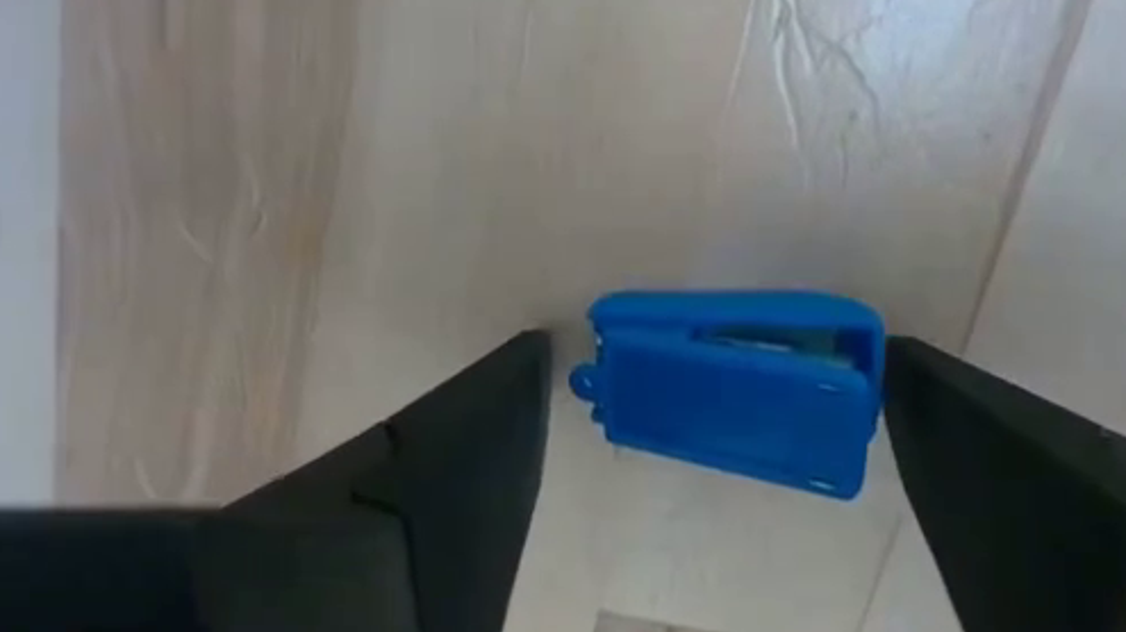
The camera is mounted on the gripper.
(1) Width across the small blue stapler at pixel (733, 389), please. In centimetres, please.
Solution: about 2.4 cm
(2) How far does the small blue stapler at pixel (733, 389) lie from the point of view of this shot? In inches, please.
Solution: about 3.6 in
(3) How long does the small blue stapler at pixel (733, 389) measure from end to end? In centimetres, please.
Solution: about 3.7 cm
